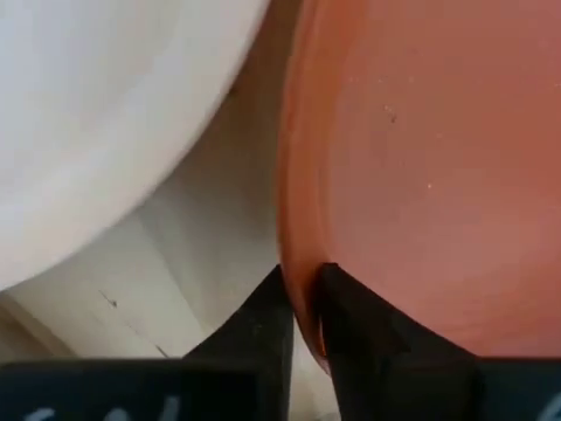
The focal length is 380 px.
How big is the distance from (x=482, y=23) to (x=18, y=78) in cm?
10.6

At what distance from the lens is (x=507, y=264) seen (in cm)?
14.2

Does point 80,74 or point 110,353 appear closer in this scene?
point 80,74

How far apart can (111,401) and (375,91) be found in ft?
0.28

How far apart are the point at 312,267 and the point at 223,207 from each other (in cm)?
3.0

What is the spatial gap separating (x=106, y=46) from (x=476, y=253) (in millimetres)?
130

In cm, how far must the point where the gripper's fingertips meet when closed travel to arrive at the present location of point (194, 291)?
3.9

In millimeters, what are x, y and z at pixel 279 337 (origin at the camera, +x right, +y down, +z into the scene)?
(0, 22, 65)

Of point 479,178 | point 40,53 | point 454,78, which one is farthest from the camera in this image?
point 479,178

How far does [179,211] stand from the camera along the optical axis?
105mm

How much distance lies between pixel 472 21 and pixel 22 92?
0.337 feet

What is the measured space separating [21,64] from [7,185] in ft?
0.09

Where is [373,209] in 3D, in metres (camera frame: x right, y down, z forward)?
(0.027, 0.000, 0.113)

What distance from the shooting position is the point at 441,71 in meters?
0.10

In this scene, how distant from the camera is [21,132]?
0.08 meters

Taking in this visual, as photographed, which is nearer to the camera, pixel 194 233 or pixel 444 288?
pixel 194 233

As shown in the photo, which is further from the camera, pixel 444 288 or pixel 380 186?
pixel 444 288

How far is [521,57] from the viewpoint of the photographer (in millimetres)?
102

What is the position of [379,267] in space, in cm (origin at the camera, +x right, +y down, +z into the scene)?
(3.2, 1.9, 12.5)

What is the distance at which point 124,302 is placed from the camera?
0.384ft

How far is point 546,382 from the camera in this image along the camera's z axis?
3.6 cm

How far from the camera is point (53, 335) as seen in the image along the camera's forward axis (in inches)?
4.42

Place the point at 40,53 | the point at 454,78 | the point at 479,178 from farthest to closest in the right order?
the point at 479,178 → the point at 454,78 → the point at 40,53

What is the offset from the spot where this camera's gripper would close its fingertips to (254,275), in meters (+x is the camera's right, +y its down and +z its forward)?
(-0.017, 0.002, 0.014)

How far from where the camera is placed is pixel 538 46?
0.332 feet

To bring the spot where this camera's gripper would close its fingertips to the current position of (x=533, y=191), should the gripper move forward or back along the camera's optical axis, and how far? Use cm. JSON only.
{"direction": "forward", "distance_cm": 1.9}

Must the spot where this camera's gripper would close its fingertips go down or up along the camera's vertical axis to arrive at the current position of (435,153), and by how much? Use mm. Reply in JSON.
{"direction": "up", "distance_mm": 36}
